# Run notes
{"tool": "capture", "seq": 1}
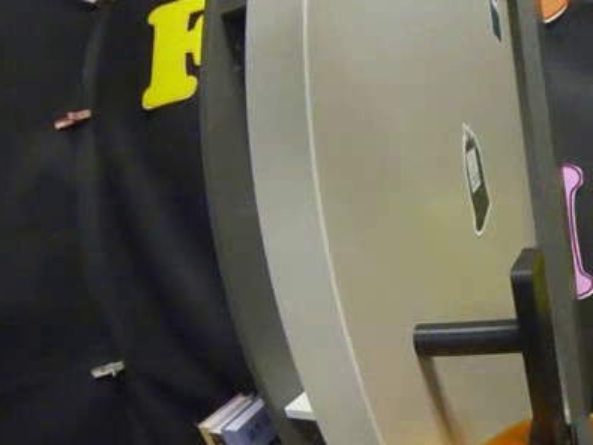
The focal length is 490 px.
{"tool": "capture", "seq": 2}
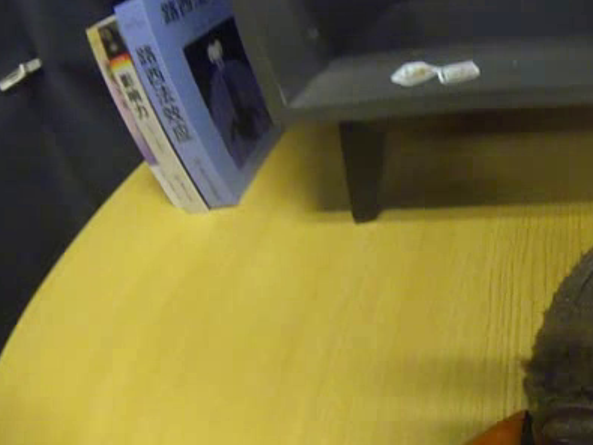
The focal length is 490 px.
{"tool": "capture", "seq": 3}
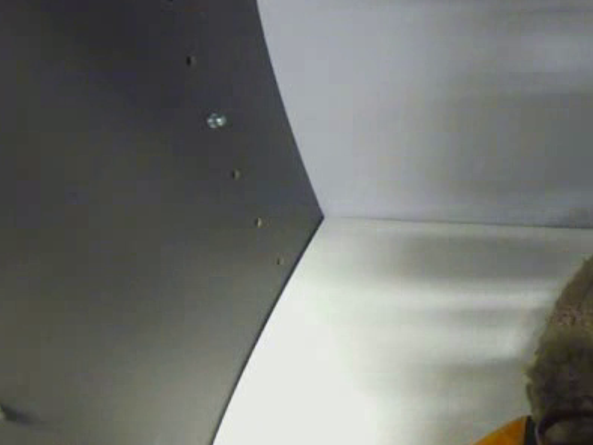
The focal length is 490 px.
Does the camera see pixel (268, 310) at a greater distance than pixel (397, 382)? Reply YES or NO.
YES
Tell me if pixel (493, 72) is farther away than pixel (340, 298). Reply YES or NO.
NO
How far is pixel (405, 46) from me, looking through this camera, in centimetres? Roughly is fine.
19 cm
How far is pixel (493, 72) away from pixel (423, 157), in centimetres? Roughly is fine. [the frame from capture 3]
6 cm
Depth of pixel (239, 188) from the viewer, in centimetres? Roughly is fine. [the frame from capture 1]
57 cm
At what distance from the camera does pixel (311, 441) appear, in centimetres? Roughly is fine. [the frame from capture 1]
59 cm
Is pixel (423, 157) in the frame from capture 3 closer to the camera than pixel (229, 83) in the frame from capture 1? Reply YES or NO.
YES
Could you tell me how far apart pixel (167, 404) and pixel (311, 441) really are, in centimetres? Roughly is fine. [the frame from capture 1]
70 cm
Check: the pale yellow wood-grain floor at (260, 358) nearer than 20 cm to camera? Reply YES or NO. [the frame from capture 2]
NO
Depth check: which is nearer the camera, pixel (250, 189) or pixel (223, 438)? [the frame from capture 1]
Pixel (250, 189)
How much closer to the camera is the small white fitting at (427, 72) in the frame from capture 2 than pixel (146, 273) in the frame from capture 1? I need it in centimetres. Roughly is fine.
84 cm
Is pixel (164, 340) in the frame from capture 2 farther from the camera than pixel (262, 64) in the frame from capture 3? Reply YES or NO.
YES
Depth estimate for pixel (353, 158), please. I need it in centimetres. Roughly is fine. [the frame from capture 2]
37 cm
